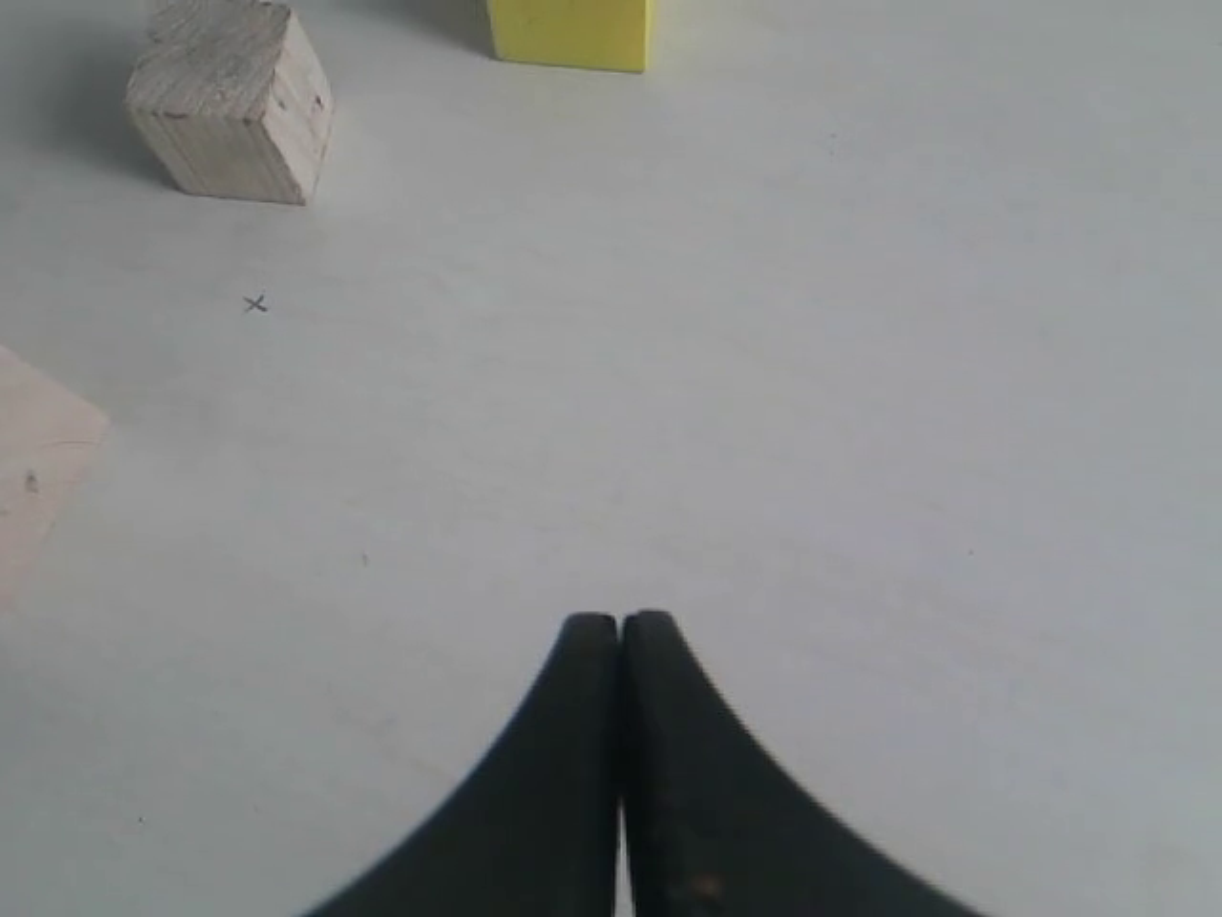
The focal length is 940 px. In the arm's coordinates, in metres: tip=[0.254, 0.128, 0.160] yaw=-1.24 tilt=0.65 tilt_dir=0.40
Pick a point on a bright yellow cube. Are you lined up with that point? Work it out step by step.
Bright yellow cube: at (562, 33)
Going straight down, the gripper lands at: (625, 697)
Error right in the image ≈ -0.027 m
Error up in the image ≈ 0.244 m
Image right, in the arm's axes = (cos(yaw), sin(yaw)) = (cos(-1.24), sin(-1.24)) = (0.325, -0.946)
Image up, in the arm's axes = (-sin(yaw), cos(yaw)) = (0.946, 0.325)
Move = error right × image right + error up × image up = -0.027 × (0.325, -0.946) + 0.244 × (0.946, 0.325) = (0.222, 0.105) m
Target = tip + move = (0.254, 0.128) + (0.222, 0.105) = (0.476, 0.233) m
Distance to move = √(0.222² + 0.105²) = 0.246 m
Lined up (within 0.02 m)? 0.246 ≥ 0.02, so no
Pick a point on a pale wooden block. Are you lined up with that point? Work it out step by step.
Pale wooden block: at (52, 430)
Going straight down, the gripper lands at: (625, 697)
Error right in the image ≈ -0.186 m
Error up in the image ≈ 0.081 m
Image right, in the arm's axes = (cos(yaw), sin(yaw)) = (cos(-1.24), sin(-1.24)) = (0.325, -0.946)
Image up, in the arm's axes = (-sin(yaw), cos(yaw)) = (0.946, 0.325)
Move = error right × image right + error up × image up = -0.186 × (0.325, -0.946) + 0.081 × (0.946, 0.325) = (0.016, 0.202) m
Target = tip + move = (0.254, 0.128) + (0.016, 0.202) = (0.270, 0.330) m
Distance to move = √(0.016² + 0.202²) = 0.203 m
Lined up (within 0.02 m)? 0.203 ≥ 0.02, so no
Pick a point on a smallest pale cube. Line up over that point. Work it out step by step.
Smallest pale cube: at (231, 104)
Going straight down, the gripper lands at: (625, 697)
Error right in the image ≈ -0.134 m
Error up in the image ≈ 0.189 m
Image right, in the arm's axes = (cos(yaw), sin(yaw)) = (cos(-1.24), sin(-1.24)) = (0.325, -0.946)
Image up, in the arm's axes = (-sin(yaw), cos(yaw)) = (0.946, 0.325)
Move = error right × image right + error up × image up = -0.134 × (0.325, -0.946) + 0.189 × (0.946, 0.325) = (0.135, 0.188) m
Target = tip + move = (0.254, 0.128) + (0.135, 0.188) = (0.389, 0.316) m
Distance to move = √(0.135² + 0.188²) = 0.231 m
Lined up before moving (within 0.02 m)? 0.231 ≥ 0.02, so no
